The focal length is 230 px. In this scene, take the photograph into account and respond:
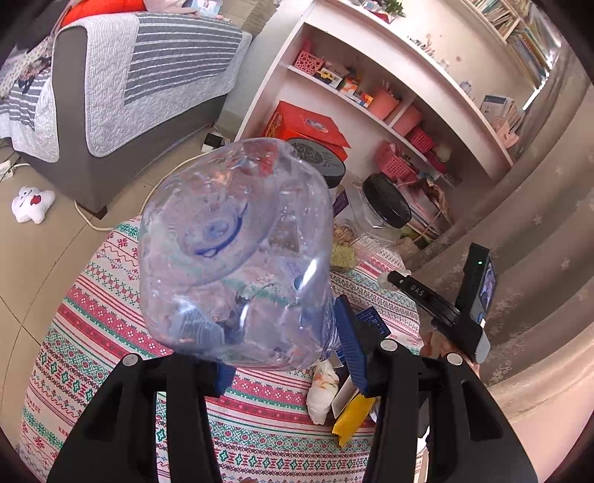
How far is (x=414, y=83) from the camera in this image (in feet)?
1.585

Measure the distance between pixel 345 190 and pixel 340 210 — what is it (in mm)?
33

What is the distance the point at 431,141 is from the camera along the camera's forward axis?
2.677ft

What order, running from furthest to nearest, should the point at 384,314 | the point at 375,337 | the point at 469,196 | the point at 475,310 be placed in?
the point at 469,196 > the point at 384,314 > the point at 475,310 > the point at 375,337

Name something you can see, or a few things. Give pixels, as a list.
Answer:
- patterned cloth (93, 297)
- crushed clear bottle (238, 253)

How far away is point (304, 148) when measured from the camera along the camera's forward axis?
0.288 meters

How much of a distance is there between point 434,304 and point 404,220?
145 mm

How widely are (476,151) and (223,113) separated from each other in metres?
1.120

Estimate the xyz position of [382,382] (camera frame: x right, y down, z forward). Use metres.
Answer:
(0.030, 0.045, 0.061)

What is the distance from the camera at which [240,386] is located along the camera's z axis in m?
0.224

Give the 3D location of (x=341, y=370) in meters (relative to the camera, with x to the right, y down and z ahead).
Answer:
(0.066, 0.169, 0.273)

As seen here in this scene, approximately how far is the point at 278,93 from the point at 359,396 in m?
1.097

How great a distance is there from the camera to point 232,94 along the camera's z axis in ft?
2.914

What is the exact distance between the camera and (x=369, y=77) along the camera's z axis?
29.54 inches

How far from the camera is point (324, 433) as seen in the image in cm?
22.5

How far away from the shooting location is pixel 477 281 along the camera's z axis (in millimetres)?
175

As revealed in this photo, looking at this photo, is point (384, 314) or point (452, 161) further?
point (452, 161)

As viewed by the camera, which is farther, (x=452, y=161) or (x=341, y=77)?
(x=452, y=161)
